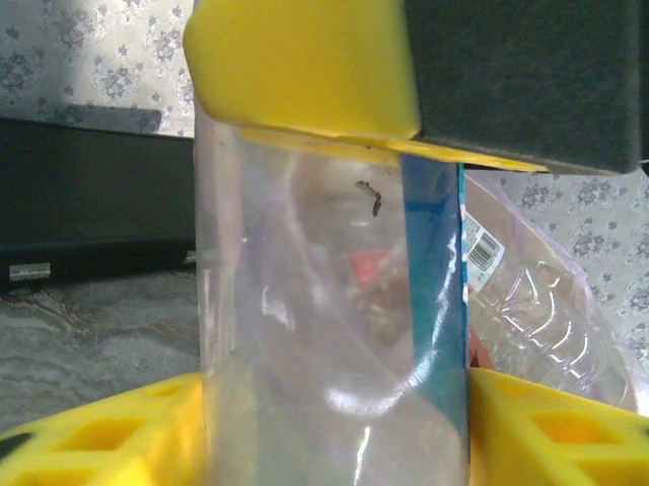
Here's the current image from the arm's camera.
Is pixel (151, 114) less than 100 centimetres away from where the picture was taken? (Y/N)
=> Y
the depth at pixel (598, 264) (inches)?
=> 25.1 inches
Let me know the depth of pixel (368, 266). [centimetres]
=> 7.4 centimetres
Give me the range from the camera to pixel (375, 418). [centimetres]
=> 7.3 centimetres
